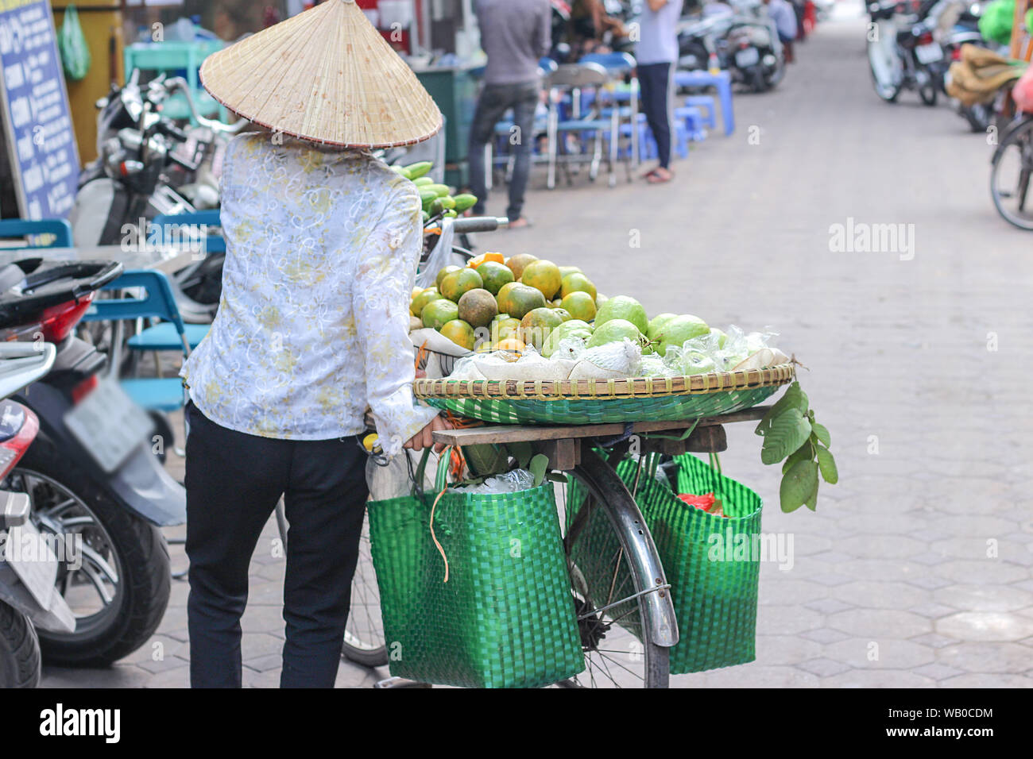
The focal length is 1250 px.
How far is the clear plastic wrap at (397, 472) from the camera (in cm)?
275.0
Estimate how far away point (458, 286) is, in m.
3.06
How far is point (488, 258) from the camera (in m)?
3.17
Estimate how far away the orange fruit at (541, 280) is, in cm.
307.0
